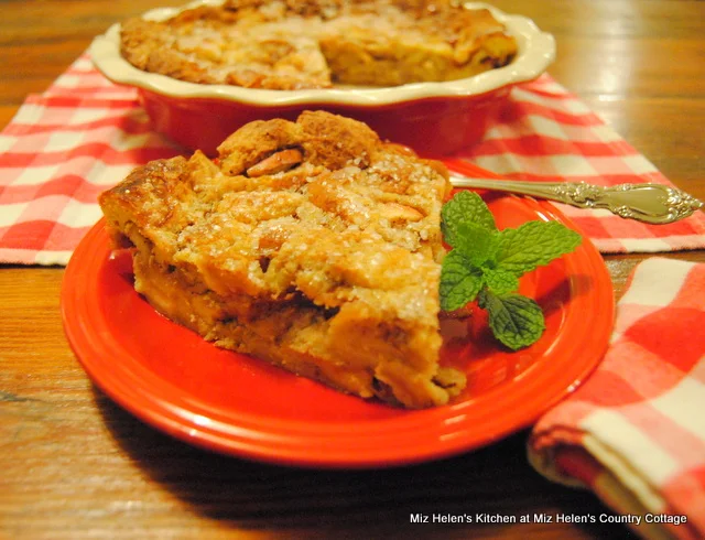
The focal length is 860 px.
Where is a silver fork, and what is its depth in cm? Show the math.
Position in the image: (600, 197)
Endpoints: (451, 180), (700, 206)
Apparent size = sqrt((700 - 451)^2 + (206 - 180)^2) = 250 px
Actual size ≈ 10.0 cm
Depth = focal length * actual size / apparent size = 860 * 10.0 / 250 = 34.4 cm
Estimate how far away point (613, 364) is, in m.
0.266
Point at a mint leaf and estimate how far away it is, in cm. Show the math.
Position in the image: (534, 246)
Endpoints: (497, 257), (576, 233)
Apparent size = sqrt((576 - 497)^2 + (257 - 233)^2) = 83 px
Actual size ≈ 2.9 cm
Depth = focal length * actual size / apparent size = 860 * 2.9 / 83 = 30.0 cm
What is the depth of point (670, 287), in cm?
30.0
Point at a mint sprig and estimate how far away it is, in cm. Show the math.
Position in the image: (497, 266)
Endpoints: (461, 192), (534, 342)
Apparent size = sqrt((534 - 461)^2 + (342 - 192)^2) = 167 px
Actual size ≈ 5.8 cm
Depth = focal length * actual size / apparent size = 860 * 5.8 / 167 = 29.9 cm
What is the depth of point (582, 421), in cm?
24.4
